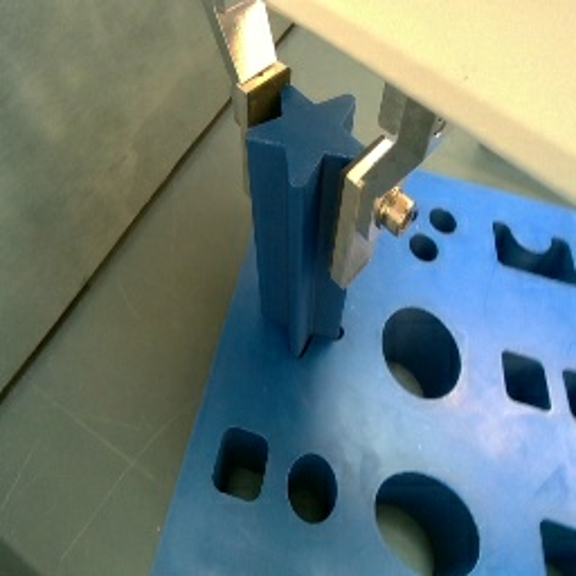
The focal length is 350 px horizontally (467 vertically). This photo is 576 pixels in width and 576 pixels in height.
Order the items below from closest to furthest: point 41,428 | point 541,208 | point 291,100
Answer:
point 291,100 < point 41,428 < point 541,208

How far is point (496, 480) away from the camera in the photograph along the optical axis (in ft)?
0.529

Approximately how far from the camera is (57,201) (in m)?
0.246

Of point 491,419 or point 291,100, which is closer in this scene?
point 291,100

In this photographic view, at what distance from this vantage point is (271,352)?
0.182m

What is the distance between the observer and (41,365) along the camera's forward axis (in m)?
0.232

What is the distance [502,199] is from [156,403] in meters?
0.257

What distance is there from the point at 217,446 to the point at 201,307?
0.111 m

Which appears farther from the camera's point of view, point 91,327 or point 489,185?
point 489,185

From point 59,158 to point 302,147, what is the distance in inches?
8.31

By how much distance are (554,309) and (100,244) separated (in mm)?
306

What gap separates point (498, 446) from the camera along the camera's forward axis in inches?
6.56

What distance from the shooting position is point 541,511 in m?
0.158

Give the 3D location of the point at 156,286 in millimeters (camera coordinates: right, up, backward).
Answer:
(-94, 2, -265)

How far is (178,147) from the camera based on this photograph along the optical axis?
0.321 meters

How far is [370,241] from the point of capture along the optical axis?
12.1 centimetres

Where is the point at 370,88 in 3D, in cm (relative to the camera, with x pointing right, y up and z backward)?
(10.2, 17.4, -40.2)

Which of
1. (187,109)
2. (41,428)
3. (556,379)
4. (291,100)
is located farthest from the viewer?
(187,109)

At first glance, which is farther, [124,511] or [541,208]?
[541,208]

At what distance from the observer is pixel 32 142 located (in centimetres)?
23.7

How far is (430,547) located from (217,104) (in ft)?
1.087

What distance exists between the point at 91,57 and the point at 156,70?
5.5 cm

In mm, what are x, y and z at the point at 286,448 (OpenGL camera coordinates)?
(3, -54, -160)
